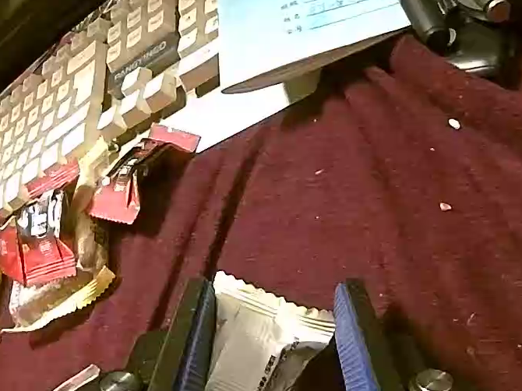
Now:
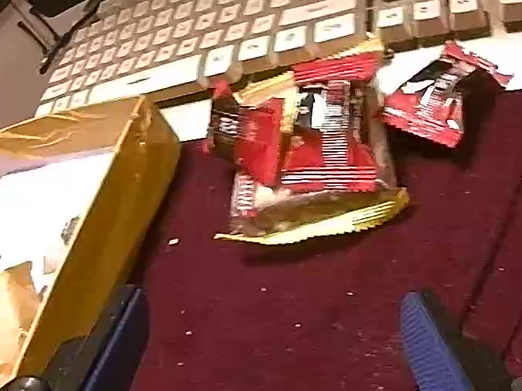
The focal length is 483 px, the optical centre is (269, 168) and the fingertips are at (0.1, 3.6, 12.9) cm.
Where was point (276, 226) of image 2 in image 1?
[34, 315]
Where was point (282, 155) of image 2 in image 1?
[22, 260]
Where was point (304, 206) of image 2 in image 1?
[44, 296]
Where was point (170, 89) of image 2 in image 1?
out of view
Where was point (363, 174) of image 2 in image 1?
[67, 263]
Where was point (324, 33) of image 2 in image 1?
[68, 146]
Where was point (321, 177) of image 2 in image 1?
[46, 272]
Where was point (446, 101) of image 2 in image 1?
[127, 184]
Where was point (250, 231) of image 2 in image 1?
[22, 323]
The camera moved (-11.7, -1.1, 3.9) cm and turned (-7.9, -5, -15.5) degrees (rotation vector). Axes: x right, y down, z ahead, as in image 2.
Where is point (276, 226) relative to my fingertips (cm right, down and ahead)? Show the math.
In image 1: (34, 315)
Lens distortion: too large to triangulate
Depth ≈ 20.0 cm
Right of the camera = (x − centre x) × depth / focal length = (276 − 269) × 20.0 / 483 = 0.3 cm
Down from the camera = (y − centre y) × depth / focal length = (226 − 168) × 20.0 / 483 = 2.4 cm
Offset = (right, down, depth) − fingertips = (0.3, 2.4, 20.0) − (0.1, 3.6, 12.9) = (0.2, -1.2, 7.1) cm
Is that point where the fingertips would close? no
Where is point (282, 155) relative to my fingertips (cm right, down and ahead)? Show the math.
In image 1: (22, 260)
Lens distortion: too large to triangulate
Depth ≈ 19.6 cm
Right of the camera = (x − centre x) × depth / focal length = (282 − 269) × 19.6 / 483 = 0.5 cm
Down from the camera = (y − centre y) × depth / focal length = (155 − 168) × 19.6 / 483 = -0.5 cm
Offset = (right, down, depth) − fingertips = (0.5, -0.5, 19.6) − (0.1, 3.6, 12.9) = (0.4, -4.1, 6.7) cm
Is that point where the fingertips would close? no
